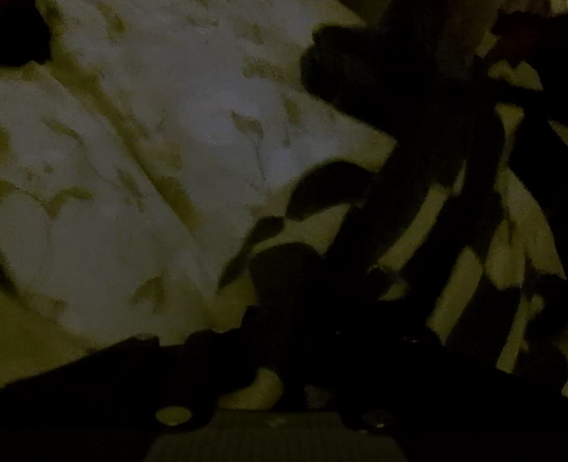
Prompt: What is the distance between point (x=139, y=195) and point (x=166, y=236), measured point to point (centimeters)? Roughly is fine. Return JSON.
Response: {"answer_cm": 4}

Prompt: What is the distance between point (x=65, y=273) and point (x=53, y=200), measured point to point (centimeters)? Roughly is fine. Return JSON.
Response: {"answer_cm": 5}

Prompt: What is the distance between point (x=127, y=160) and point (x=152, y=138), measured point to point (centimeters)? Roughly is fine. Return JSON.
Response: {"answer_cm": 3}

Prompt: Give me the depth of point (x=152, y=138). Use centimeters. Roughly is fine. Return JSON.
Response: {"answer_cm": 28}

Prompt: point (x=143, y=160) or point (x=53, y=200) nearer to camera
Return JSON.
Response: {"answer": "point (x=53, y=200)"}

Prompt: Say the depth of point (x=65, y=273). Use centimeters. Roughly is fine. Return JSON.
Response: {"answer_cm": 18}

Prompt: how far away is point (x=166, y=236) from the camera in this shot
Use centimeters. Roughly is fine. Return JSON.
Response: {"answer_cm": 24}

